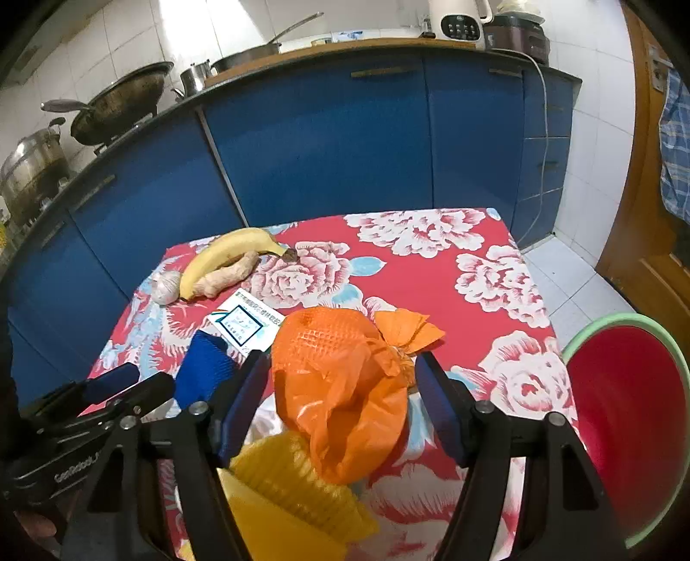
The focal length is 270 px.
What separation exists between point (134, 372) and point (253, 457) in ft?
0.464

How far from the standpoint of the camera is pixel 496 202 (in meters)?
0.733

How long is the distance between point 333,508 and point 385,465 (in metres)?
0.055

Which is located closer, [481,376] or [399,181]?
[481,376]

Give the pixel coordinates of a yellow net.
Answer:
[293, 474]

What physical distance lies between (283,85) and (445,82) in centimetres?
36.6

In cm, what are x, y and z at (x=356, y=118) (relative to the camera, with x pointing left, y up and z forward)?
(-2.8, 33.9, 46.0)

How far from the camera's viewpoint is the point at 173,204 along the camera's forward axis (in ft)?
1.455

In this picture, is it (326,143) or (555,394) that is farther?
(326,143)

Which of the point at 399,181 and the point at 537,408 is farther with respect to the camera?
the point at 399,181

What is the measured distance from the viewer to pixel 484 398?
0.505ft

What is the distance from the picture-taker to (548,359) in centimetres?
15.8

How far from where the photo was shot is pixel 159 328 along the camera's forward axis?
0.279 meters

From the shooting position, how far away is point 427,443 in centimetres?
14.4

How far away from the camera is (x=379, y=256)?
0.286 m

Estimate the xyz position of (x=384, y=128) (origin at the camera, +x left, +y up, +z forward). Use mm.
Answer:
(-87, 336, 490)

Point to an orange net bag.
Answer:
(337,345)

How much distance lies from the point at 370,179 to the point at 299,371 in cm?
52.4

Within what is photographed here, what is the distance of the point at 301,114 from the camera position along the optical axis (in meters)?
0.424
